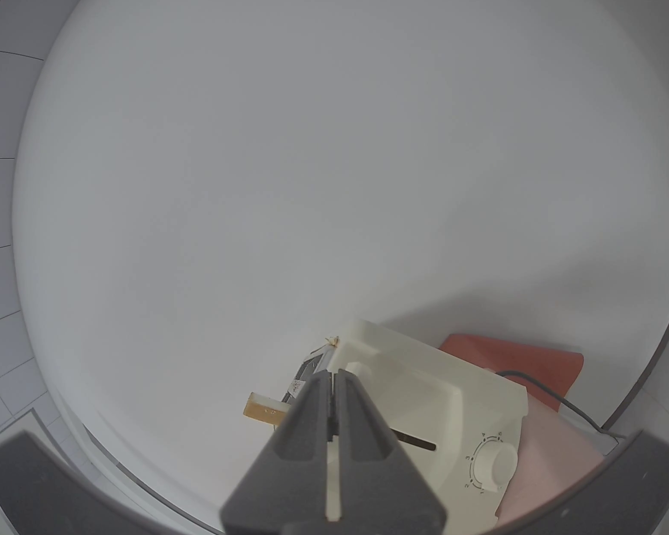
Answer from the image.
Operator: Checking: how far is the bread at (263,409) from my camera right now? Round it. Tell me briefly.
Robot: That's 15 cm.
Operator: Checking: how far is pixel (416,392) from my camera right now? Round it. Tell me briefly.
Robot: That's 11 cm.
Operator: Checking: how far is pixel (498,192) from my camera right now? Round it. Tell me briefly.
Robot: That's 22 cm.
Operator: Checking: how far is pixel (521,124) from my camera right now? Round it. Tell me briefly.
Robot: That's 19 cm.
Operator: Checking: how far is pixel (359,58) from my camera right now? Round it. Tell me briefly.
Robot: That's 21 cm.
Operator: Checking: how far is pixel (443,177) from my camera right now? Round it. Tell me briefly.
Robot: That's 23 cm.
